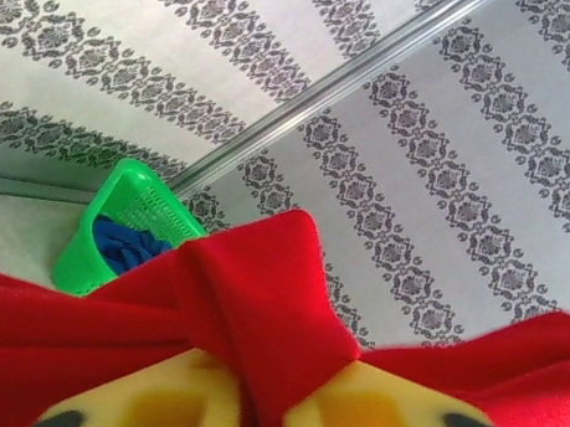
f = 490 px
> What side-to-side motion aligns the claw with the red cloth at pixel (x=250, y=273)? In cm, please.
Left: 0.2 cm.
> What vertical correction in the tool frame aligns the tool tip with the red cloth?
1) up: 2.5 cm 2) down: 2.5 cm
1)
